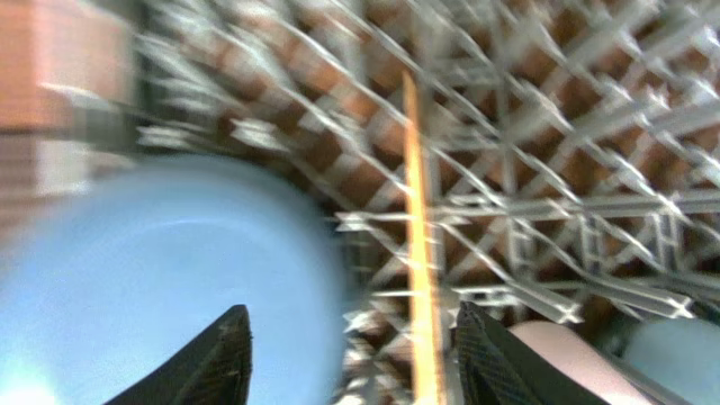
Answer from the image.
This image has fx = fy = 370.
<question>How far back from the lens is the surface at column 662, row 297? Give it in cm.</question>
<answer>Estimated at 18.8 centimeters.</answer>
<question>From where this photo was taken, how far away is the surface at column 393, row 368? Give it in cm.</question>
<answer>I'd say 27.2 centimeters.</answer>
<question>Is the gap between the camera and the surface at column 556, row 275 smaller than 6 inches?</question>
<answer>Nope.</answer>
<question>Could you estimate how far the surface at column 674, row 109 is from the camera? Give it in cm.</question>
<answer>24.0 centimeters from the camera.</answer>
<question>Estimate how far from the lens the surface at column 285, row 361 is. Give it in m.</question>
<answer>0.190 meters or so.</answer>
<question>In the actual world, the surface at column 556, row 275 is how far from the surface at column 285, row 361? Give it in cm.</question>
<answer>About 19.9 centimeters, straight-line.</answer>
